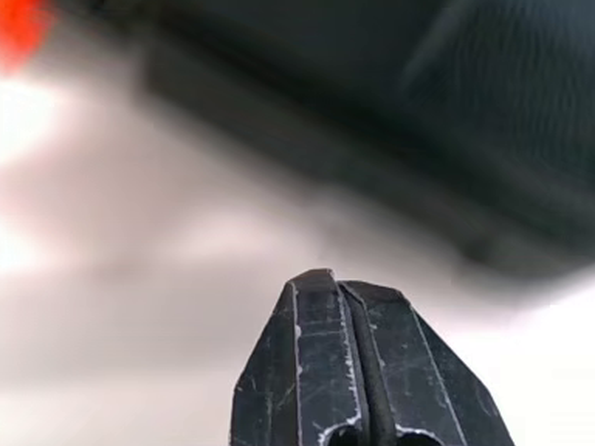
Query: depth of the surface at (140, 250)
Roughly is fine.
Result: 0.12 m
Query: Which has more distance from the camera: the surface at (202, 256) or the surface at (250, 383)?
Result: The surface at (202, 256)
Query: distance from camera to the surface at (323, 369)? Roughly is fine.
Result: 0.07 m
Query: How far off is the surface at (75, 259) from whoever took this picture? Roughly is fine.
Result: 0.11 m
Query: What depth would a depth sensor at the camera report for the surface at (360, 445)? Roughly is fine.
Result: 0.06 m
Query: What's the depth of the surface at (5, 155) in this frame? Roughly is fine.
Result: 0.12 m
